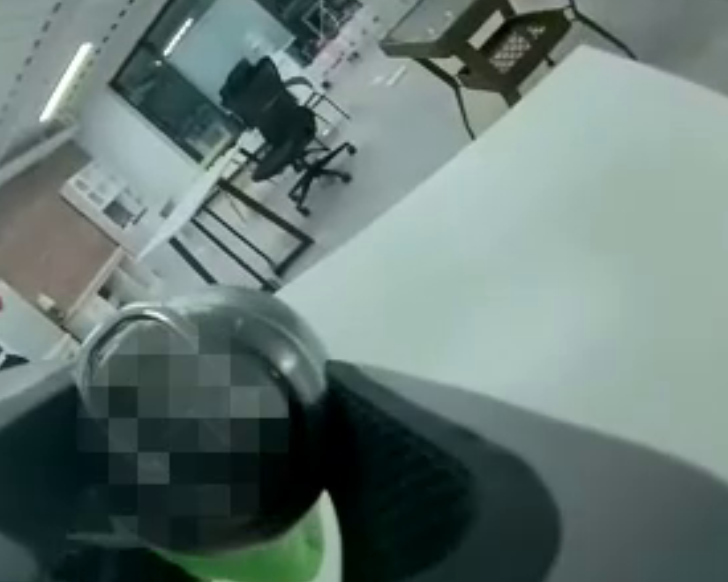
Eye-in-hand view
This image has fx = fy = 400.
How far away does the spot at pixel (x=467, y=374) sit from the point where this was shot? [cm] 30.9
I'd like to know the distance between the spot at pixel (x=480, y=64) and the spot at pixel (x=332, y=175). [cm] 196.5
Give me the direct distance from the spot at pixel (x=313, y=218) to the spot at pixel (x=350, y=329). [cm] 241.4
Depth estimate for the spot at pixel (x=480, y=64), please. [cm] 116.6
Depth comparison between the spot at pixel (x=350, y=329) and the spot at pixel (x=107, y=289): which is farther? spot at pixel (x=107, y=289)
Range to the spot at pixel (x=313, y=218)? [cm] 275.3
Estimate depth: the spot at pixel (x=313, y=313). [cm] 47.6
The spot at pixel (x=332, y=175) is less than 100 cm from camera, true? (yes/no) no
